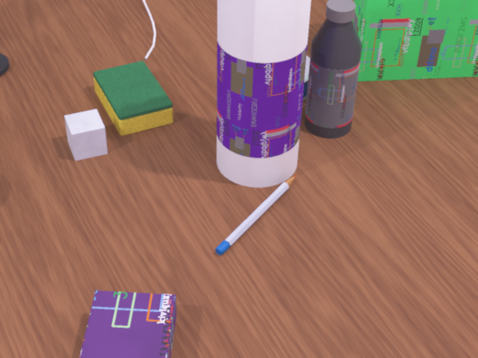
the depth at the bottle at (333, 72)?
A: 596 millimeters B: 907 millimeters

B

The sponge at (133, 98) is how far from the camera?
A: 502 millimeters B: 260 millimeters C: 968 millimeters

C

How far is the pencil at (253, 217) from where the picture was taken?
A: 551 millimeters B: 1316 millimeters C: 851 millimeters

C

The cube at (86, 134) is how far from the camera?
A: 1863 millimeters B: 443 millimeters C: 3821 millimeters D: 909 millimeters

D

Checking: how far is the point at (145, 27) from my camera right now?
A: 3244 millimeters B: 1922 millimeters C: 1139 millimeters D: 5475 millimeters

C

